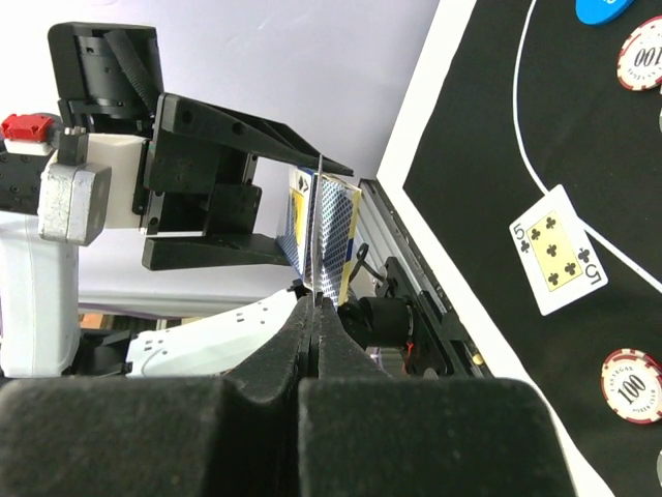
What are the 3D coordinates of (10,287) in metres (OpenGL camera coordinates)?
(-0.278, -0.032, -0.346)

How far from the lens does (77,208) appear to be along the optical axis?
208 millimetres

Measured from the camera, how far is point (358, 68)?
0.594 m

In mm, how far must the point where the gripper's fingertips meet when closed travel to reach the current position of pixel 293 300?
317

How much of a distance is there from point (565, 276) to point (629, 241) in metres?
0.055

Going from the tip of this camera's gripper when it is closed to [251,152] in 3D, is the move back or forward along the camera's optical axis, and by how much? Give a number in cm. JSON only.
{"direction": "forward", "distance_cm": 11.8}

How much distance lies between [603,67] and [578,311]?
178 millimetres

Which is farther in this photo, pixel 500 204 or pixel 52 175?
pixel 500 204

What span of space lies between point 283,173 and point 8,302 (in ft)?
1.376

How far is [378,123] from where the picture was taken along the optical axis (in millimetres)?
656

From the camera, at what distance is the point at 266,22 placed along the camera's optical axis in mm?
530

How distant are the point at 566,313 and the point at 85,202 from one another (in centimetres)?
32.8

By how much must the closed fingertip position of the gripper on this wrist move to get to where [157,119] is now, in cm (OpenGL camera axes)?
(-10.0, 9.8, -9.3)

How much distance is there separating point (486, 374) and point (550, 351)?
0.320ft

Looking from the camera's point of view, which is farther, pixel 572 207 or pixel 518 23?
pixel 518 23

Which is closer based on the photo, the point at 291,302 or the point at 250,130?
the point at 250,130

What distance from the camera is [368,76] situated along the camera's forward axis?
60.4 centimetres

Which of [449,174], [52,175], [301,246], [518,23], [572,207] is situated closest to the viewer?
[52,175]

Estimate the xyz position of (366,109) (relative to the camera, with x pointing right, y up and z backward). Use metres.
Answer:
(0.052, 0.222, -0.636)

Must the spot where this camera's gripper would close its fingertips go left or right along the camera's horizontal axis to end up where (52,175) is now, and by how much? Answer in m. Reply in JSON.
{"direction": "left", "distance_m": 0.136}

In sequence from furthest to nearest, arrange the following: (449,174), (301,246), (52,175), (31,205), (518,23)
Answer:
1. (449,174)
2. (518,23)
3. (31,205)
4. (301,246)
5. (52,175)

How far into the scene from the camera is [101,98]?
0.946ft

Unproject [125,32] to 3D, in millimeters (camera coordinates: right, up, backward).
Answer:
(-139, 145, -268)

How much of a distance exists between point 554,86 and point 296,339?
0.339 m

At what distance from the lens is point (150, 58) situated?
0.950 ft

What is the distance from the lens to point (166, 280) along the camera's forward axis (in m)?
0.755

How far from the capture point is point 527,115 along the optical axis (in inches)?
14.14
